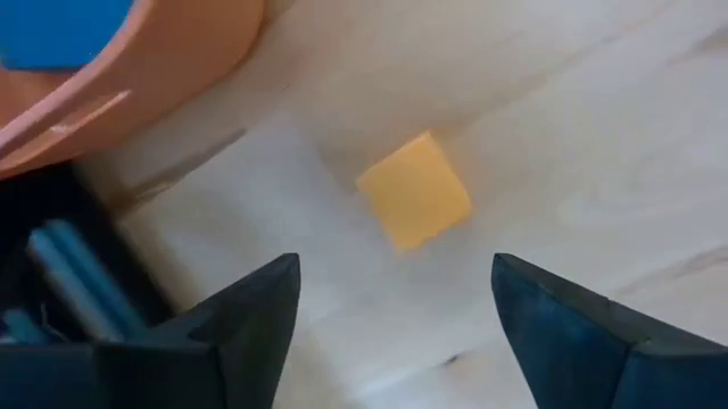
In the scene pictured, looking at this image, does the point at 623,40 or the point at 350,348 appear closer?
the point at 623,40

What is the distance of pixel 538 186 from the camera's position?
147 millimetres

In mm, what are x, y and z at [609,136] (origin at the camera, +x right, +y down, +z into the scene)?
(92, -27, 138)

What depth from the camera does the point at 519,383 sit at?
173 millimetres

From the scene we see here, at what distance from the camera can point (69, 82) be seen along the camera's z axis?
83mm

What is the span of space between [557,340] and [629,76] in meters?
0.108

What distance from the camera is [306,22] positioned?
0.144m

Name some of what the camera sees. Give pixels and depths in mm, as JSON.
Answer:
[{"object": "small yellow-orange cube", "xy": [414, 205], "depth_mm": 127}]

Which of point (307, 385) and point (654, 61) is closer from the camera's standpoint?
point (654, 61)

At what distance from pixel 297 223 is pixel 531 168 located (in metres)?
0.102

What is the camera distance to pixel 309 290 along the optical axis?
17.6 cm

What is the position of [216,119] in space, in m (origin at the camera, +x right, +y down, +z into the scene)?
(-0.065, -0.038, 0.160)

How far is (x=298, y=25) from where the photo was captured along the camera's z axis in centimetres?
14.4

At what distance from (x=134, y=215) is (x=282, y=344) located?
133mm

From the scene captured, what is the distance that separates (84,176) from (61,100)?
11.4cm

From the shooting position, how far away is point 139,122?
0.479 ft

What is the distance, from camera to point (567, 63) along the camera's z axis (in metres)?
0.134

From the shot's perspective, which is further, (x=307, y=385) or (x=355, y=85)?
(x=307, y=385)
